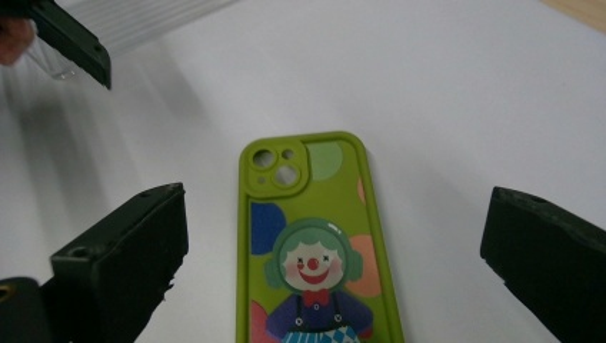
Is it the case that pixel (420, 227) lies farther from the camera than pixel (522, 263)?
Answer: Yes
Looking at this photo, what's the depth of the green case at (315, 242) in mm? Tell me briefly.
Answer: The camera is 159 millimeters from the green case at (315, 242).
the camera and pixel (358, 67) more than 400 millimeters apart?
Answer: No
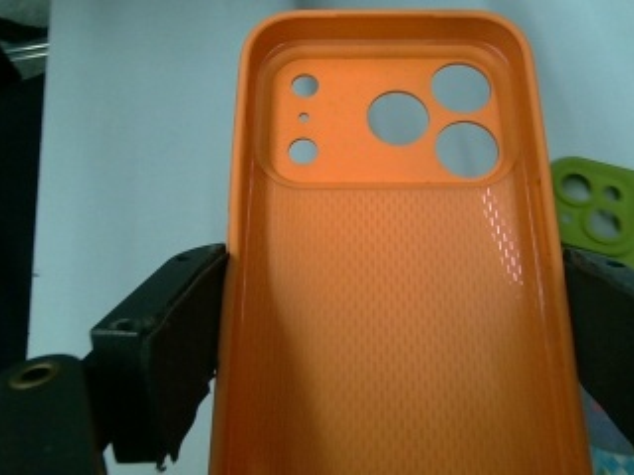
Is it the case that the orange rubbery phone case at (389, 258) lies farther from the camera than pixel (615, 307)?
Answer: Yes
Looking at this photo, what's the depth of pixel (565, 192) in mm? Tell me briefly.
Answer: The camera is 164 millimeters from pixel (565, 192).
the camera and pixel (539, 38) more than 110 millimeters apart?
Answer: Yes
